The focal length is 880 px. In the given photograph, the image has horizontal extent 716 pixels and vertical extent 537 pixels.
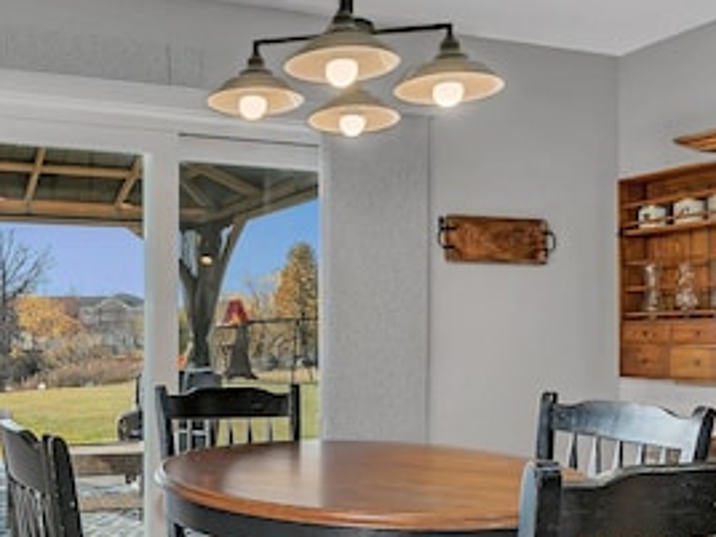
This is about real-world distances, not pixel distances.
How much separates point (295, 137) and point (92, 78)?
2.91 ft

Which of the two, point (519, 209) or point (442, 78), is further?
point (519, 209)

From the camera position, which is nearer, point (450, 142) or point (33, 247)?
point (33, 247)

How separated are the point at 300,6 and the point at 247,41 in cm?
25

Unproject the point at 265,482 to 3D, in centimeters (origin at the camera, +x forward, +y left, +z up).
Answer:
(178, 19, -44)

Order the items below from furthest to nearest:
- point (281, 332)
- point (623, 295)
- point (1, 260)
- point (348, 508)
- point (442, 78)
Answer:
1. point (623, 295)
2. point (281, 332)
3. point (1, 260)
4. point (442, 78)
5. point (348, 508)

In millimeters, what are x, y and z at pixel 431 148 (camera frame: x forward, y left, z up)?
(3798, -272, 488)

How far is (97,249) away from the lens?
309cm

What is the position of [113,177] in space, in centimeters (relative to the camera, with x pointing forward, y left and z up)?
(314, 90, 34)

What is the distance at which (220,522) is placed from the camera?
1605mm

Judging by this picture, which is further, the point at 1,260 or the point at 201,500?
the point at 1,260

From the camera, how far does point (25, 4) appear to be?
291cm

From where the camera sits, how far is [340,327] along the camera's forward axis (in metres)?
3.47

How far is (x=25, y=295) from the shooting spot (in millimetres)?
2944

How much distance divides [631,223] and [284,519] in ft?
10.0

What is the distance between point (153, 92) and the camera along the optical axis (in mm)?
3104

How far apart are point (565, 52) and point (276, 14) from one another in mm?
1385

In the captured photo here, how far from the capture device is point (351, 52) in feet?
6.26

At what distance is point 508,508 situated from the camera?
1.59m

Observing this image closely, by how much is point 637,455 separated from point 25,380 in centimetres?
196

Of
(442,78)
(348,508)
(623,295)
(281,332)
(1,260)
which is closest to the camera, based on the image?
(348,508)

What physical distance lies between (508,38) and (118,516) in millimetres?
2560

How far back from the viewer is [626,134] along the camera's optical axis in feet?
14.0
